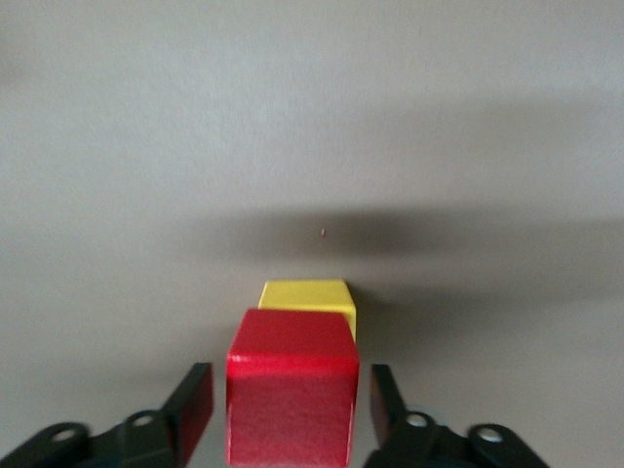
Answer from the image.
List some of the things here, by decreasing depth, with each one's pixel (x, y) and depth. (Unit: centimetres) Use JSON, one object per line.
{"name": "yellow block", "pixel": [325, 295], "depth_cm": 20.9}
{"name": "red block", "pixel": [292, 375], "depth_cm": 13.8}

